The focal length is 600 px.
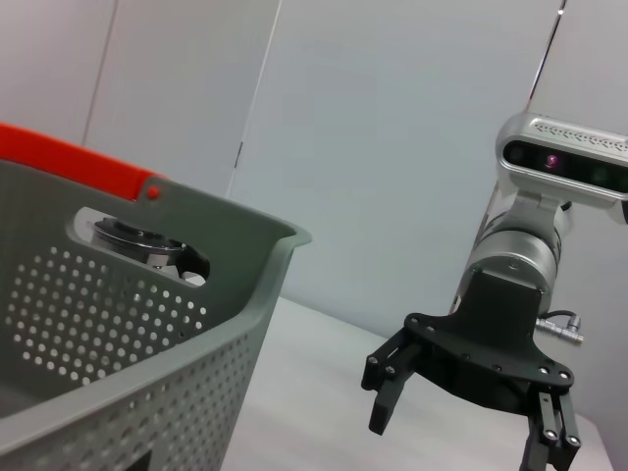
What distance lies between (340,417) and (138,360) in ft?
0.779

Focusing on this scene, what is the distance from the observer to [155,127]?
2.259 ft

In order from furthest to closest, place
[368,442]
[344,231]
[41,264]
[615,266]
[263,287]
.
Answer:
[344,231] > [615,266] > [368,442] > [41,264] > [263,287]

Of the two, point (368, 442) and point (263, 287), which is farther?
point (368, 442)

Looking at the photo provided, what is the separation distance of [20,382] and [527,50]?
2.312 ft

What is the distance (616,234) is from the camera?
0.774 meters

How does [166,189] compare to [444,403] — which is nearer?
[166,189]

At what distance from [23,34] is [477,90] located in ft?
1.864

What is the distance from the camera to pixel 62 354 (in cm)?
42.3

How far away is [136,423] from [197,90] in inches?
23.59

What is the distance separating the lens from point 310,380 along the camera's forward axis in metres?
0.638

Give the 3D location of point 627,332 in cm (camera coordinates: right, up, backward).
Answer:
(41.1, -12.0, -77.7)

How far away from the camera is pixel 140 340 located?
1.332 feet

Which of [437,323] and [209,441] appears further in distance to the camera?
[437,323]

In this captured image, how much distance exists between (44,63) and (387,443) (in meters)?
0.447

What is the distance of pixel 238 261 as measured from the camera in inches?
14.98

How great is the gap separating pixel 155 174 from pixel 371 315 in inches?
21.26

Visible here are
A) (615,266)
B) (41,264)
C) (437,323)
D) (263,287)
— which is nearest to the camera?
(263,287)

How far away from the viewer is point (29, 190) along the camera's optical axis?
418 mm

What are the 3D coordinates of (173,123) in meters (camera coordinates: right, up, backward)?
(-0.161, 0.140, -0.720)

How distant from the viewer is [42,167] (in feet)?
1.368

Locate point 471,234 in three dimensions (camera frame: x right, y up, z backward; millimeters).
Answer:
(227, 7, -830)

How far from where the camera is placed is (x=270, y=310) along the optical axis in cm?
33.7
